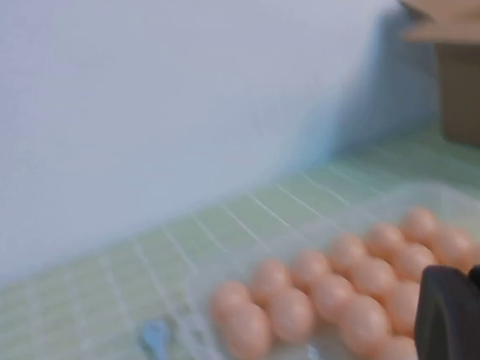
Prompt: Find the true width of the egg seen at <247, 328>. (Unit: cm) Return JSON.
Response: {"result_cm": 4.3}

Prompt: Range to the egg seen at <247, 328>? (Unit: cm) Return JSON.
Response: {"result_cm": 46.2}

